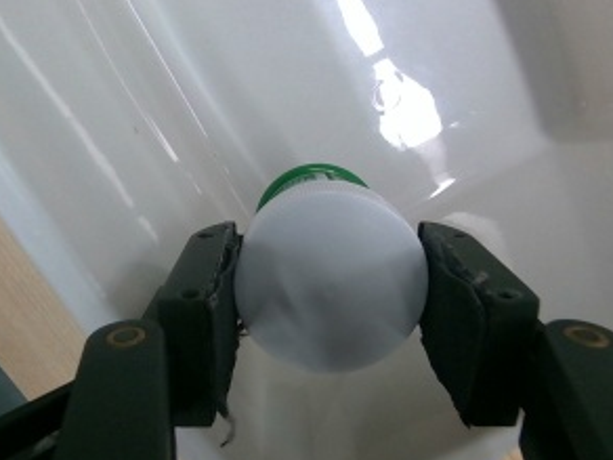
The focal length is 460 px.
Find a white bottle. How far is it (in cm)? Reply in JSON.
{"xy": [330, 288], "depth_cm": 9.0}
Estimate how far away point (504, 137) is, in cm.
19.7
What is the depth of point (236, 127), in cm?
19.3
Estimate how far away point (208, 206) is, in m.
0.20
